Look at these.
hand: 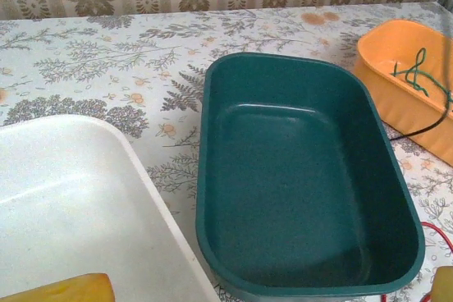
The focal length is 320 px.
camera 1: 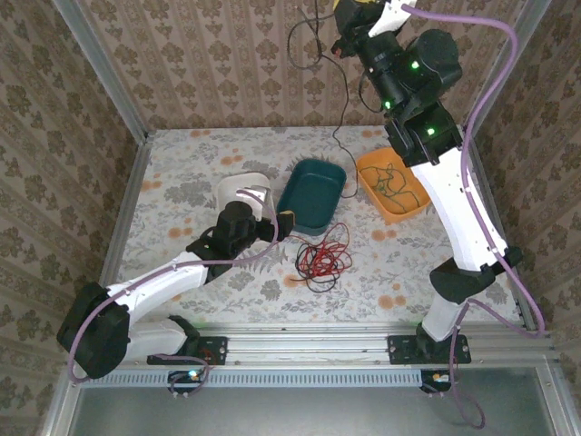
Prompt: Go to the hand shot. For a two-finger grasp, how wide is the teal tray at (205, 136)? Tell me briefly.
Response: Just about 16.3 centimetres.

